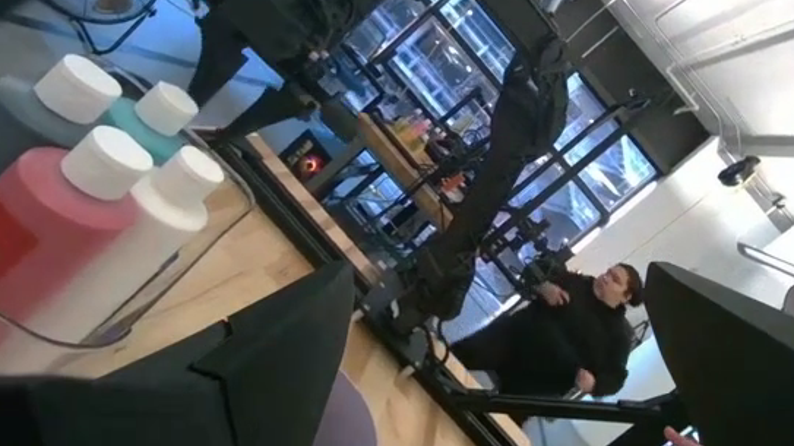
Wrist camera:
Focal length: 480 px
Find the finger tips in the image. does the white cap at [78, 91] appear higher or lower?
higher
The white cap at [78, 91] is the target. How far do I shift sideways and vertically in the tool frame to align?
19.8 cm left and 2.4 cm up
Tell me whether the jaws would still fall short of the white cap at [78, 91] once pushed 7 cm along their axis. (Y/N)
Y
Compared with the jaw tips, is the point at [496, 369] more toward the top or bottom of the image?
bottom
